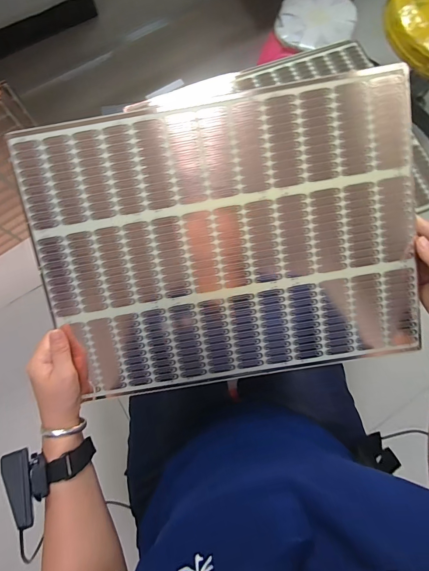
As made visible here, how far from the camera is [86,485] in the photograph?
1.299 feet

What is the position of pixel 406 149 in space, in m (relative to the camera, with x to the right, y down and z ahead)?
(0.216, -0.157, 0.357)

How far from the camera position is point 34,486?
14.32 inches

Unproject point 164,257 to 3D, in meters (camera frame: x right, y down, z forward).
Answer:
(-0.062, -0.037, 0.376)

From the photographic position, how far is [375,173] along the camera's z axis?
14.29 inches

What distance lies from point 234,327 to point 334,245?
0.16 m

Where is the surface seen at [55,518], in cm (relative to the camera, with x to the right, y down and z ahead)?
(-17.4, 24.5, 37.2)

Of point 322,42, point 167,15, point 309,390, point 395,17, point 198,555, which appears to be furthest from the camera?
point 167,15

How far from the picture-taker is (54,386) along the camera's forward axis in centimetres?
37.4

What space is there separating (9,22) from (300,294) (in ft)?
4.13

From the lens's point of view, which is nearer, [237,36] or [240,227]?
[240,227]

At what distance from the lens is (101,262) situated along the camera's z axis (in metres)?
0.37

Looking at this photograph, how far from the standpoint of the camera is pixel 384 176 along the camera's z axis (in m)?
0.37

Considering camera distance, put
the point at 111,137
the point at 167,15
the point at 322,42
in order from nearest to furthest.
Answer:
the point at 111,137 < the point at 322,42 < the point at 167,15

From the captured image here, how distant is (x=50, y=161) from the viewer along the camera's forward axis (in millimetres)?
321

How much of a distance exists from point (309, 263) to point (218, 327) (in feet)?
0.45

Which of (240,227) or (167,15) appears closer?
(240,227)

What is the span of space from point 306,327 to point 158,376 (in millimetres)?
200

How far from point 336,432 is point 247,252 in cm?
32.0

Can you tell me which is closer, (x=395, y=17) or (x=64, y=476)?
(x=64, y=476)

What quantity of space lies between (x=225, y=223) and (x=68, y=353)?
0.25m

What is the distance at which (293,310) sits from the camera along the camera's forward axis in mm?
414

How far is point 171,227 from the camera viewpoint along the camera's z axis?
0.36 meters
